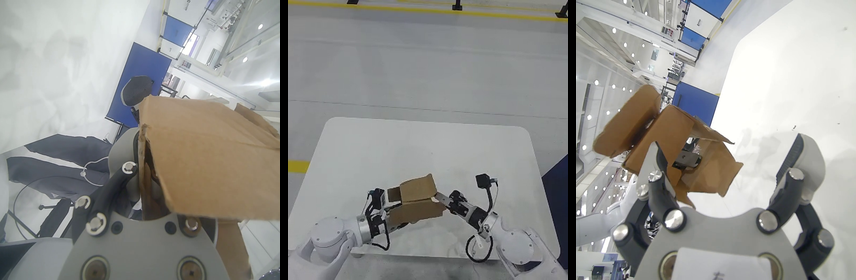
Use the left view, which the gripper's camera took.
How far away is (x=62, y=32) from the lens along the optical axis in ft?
0.629

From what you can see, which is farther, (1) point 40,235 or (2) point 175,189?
(1) point 40,235

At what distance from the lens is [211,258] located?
0.049 metres

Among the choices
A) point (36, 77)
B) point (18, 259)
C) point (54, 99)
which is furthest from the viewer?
point (18, 259)

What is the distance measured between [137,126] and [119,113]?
121 millimetres

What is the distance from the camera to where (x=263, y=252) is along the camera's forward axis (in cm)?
310.2

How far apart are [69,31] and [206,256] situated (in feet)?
1.035

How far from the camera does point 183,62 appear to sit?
5.019 metres

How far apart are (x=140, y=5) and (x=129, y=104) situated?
480 millimetres

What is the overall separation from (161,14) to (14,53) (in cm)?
491.8

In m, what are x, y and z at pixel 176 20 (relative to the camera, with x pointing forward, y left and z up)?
(3.478, -1.048, 3.488)

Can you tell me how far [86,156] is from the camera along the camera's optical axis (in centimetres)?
87.6

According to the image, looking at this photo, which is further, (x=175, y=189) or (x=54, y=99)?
(x=54, y=99)

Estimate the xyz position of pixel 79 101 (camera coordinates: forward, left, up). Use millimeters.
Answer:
(336, 159, 100)

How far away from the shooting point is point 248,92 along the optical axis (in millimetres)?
4482

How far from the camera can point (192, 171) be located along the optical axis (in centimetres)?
7.2

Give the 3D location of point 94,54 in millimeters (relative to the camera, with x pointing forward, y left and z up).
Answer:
(310, 112, 211)

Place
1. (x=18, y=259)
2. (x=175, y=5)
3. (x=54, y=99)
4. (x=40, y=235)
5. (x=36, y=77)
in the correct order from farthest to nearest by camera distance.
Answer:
(x=175, y=5) > (x=40, y=235) > (x=18, y=259) > (x=54, y=99) > (x=36, y=77)

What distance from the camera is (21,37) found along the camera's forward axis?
0.459 feet

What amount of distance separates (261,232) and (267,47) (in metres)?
5.939

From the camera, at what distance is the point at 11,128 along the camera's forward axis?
0.595ft

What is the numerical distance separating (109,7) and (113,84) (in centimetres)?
27.8

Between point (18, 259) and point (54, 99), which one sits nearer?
point (54, 99)
